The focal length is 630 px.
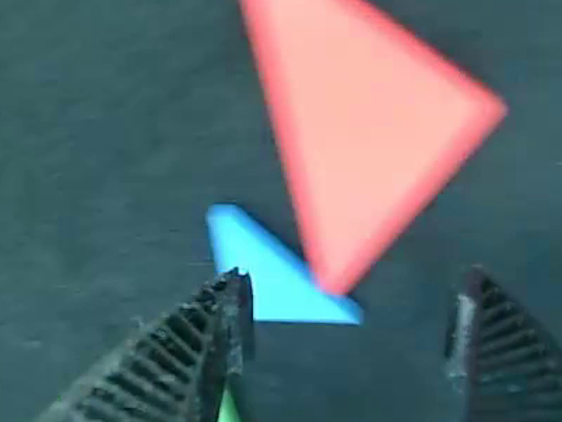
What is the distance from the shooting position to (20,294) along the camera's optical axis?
194 mm

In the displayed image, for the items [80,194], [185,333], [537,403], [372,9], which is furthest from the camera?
[80,194]

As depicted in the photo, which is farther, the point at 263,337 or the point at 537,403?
the point at 263,337

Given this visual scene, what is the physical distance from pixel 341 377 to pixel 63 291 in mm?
90

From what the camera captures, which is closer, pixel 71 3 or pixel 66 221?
pixel 71 3

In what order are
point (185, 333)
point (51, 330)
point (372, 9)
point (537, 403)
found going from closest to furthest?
point (537, 403)
point (185, 333)
point (372, 9)
point (51, 330)

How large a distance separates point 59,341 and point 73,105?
8.0cm

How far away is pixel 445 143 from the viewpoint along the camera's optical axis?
14.6cm

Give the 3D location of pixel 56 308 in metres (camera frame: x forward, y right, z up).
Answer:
(0.195, -0.068, -0.030)

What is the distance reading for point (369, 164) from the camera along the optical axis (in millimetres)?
151

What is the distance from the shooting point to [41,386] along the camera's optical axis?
0.21 metres

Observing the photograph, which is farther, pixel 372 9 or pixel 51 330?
pixel 51 330

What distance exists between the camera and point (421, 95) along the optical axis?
5.61 inches

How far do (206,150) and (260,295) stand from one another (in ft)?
0.15

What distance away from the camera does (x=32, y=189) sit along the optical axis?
0.18 m

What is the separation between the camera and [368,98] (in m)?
0.14

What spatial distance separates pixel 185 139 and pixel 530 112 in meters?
0.09

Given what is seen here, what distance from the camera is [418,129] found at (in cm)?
14.6

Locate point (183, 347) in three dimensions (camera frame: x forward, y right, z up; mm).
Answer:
(107, -16, -23)

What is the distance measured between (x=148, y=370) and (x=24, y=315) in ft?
0.37

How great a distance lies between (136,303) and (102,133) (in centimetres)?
5.5

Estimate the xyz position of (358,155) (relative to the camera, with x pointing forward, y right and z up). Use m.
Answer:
(0.151, 0.019, 0.013)

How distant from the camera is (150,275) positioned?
0.19 meters
